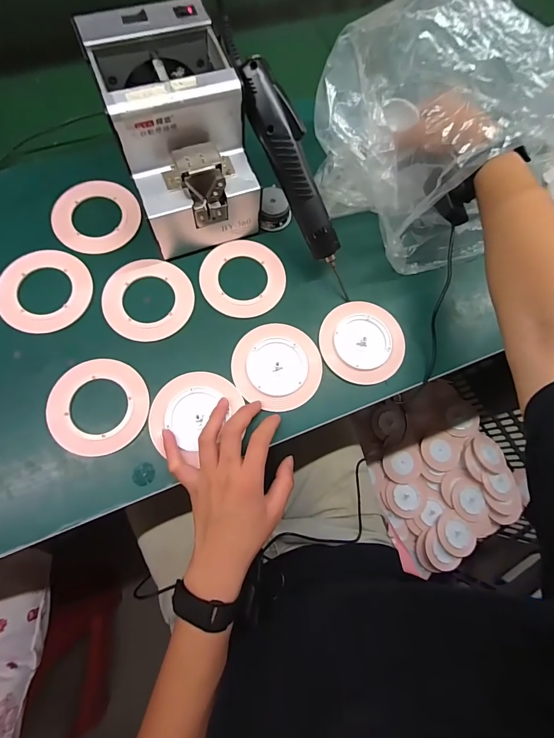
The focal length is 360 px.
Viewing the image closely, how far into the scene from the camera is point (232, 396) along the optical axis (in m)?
0.397

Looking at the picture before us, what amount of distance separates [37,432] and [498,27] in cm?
61.2

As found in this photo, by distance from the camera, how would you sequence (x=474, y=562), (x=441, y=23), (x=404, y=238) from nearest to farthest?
(x=441, y=23) → (x=404, y=238) → (x=474, y=562)

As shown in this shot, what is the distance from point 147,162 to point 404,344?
0.342 metres

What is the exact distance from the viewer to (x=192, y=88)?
12.65 inches

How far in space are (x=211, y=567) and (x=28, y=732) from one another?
0.731 meters

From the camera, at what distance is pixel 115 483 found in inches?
14.45

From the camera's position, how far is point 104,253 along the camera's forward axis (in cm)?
42.8

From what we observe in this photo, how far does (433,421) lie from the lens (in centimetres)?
95.2

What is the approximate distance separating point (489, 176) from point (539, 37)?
0.456 feet

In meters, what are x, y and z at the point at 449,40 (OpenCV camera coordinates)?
(0.164, -0.312, 0.339)

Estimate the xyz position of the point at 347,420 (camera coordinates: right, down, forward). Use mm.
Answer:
(124, 91, 632)

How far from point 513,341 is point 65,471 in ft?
1.483

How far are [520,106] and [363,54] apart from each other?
157 millimetres

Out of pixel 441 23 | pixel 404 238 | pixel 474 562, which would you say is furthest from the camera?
pixel 474 562

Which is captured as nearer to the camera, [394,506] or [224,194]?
[224,194]

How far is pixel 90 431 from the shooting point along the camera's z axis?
0.377 metres

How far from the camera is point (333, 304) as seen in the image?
1.422 feet

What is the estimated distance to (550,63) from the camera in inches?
14.01

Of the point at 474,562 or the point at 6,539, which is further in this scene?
the point at 474,562

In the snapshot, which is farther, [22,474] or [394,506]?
[394,506]

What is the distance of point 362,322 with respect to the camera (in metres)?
0.429

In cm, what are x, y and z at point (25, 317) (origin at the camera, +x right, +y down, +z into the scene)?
(-28.1, -5.7, 39.9)
